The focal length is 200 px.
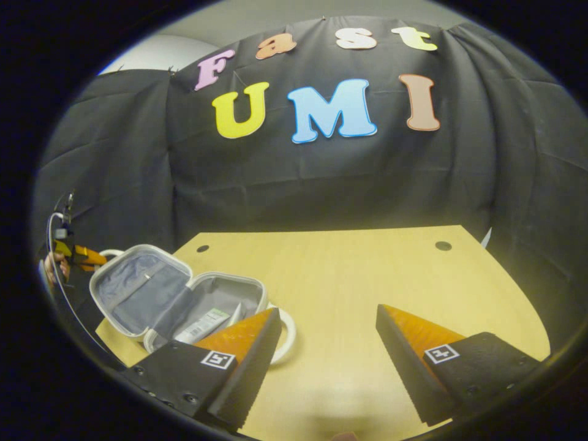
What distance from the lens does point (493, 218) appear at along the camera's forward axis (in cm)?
50.6

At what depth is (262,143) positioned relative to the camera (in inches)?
32.62

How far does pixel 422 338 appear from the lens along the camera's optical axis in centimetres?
7.3

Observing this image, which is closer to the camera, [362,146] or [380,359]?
[380,359]

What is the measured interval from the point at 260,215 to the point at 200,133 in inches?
25.26

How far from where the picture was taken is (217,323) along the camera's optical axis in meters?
0.344

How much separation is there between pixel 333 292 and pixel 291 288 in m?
0.106

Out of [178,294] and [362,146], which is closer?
[178,294]

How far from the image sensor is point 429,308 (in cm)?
29.2

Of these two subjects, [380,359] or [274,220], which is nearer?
[380,359]

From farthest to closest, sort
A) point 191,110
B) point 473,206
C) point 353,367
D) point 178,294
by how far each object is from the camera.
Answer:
1. point 191,110
2. point 473,206
3. point 178,294
4. point 353,367

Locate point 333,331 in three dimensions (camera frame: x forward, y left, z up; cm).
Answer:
(31.4, -6.7, -24.1)

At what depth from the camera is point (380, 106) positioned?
0.594 m

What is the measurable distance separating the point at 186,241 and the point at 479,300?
147.0cm

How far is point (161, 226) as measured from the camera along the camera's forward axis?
3.474 feet

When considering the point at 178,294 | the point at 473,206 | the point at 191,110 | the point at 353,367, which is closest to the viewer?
the point at 353,367

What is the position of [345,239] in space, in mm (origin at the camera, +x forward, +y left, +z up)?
(635, -170, -71)

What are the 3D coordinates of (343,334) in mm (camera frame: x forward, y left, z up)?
(302, -83, -243)

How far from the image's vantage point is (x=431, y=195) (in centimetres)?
64.4

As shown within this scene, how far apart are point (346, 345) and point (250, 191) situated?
835 mm

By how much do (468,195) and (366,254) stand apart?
568 millimetres

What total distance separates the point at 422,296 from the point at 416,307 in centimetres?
3.7

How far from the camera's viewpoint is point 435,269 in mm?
391
